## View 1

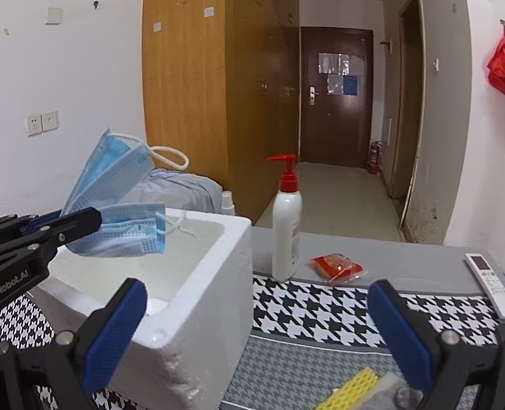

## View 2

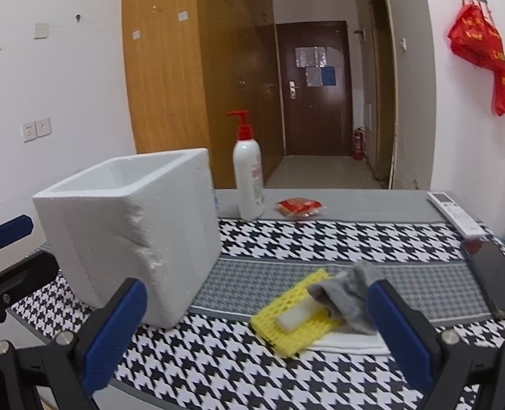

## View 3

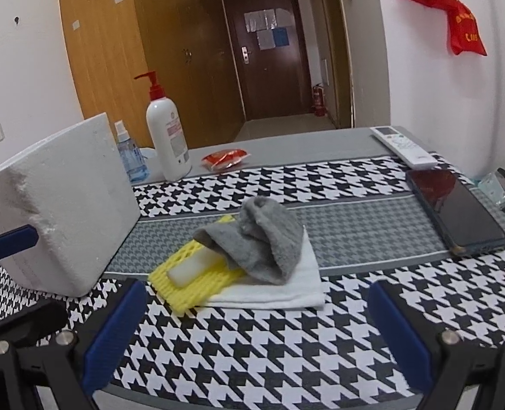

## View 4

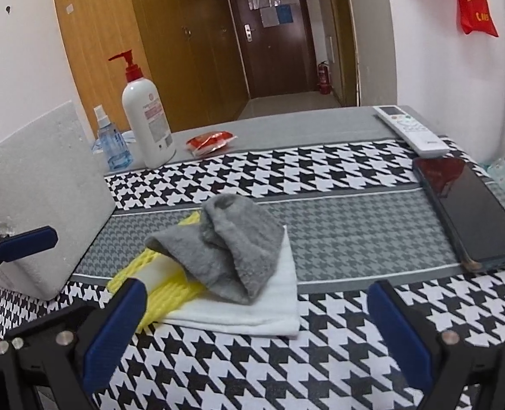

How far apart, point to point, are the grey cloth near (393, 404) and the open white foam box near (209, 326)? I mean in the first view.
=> 18.3cm.
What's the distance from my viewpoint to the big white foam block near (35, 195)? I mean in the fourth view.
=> 19.7cm.
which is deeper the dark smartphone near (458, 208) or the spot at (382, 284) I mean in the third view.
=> The dark smartphone near (458, 208).
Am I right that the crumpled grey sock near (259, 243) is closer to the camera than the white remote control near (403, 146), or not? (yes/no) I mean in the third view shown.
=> Yes.
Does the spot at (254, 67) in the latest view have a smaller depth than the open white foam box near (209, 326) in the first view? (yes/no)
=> No.
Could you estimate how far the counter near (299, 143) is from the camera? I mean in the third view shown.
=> 50.3cm.
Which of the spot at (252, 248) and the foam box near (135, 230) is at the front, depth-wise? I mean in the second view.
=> The foam box near (135, 230).
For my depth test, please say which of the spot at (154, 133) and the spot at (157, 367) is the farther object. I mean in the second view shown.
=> The spot at (154, 133).
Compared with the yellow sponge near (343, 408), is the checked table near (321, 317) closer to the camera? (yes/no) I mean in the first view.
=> No.
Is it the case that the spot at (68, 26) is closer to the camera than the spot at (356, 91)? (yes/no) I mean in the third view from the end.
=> Yes.
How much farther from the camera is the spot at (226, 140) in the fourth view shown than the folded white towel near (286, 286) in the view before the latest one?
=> 19.1cm.
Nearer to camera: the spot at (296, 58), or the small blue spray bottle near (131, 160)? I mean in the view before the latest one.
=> The small blue spray bottle near (131, 160).
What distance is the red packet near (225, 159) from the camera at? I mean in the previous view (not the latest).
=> 44.1cm.
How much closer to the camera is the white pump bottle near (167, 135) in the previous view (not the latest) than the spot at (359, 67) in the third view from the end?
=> 276.3cm.
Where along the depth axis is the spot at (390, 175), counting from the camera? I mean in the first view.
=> 267.2cm.
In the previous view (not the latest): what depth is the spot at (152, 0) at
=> 124.7cm.
